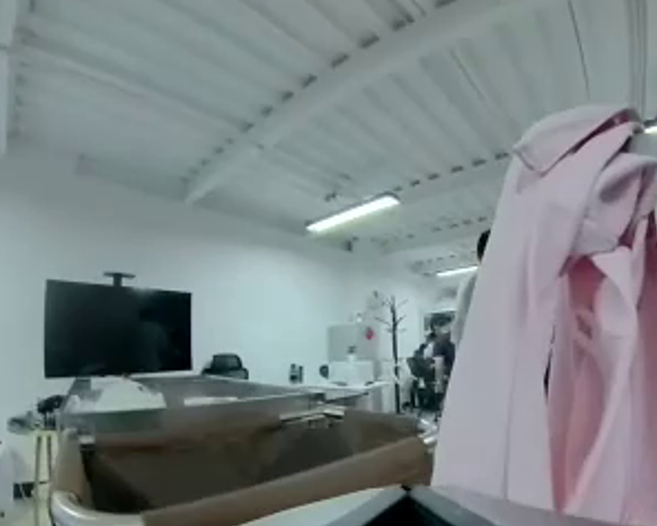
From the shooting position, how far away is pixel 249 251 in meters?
4.091

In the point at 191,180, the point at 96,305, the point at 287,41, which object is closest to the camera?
the point at 287,41

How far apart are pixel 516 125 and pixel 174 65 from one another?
258.9cm

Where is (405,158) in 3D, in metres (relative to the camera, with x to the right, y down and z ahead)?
(0.709, -1.027, 3.170)

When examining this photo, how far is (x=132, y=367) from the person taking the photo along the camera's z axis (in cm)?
259.2

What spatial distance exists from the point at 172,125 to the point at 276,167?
1.045 meters

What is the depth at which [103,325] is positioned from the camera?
2.506 meters

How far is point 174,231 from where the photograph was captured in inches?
137.84

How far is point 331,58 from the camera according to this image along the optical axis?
205.5cm

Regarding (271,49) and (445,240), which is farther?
(445,240)

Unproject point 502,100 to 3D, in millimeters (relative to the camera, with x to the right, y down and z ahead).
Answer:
(1250, -1282, 2233)

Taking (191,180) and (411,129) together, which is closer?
(411,129)

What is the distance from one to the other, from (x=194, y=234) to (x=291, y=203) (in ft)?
3.893

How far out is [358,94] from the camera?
93.25 inches

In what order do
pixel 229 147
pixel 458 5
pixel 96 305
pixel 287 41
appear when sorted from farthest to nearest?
pixel 229 147 → pixel 96 305 → pixel 287 41 → pixel 458 5

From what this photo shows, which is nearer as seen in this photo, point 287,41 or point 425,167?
point 287,41

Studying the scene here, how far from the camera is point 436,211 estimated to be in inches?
161.11

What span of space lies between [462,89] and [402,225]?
2444mm

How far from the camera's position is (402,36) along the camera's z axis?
1729 mm

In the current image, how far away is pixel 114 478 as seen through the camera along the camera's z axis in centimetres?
37.4

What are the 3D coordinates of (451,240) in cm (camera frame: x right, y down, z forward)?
(155.9, -31.6, 411.2)

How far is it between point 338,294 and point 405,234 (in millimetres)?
1247

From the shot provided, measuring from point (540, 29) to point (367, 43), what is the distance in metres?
1.042
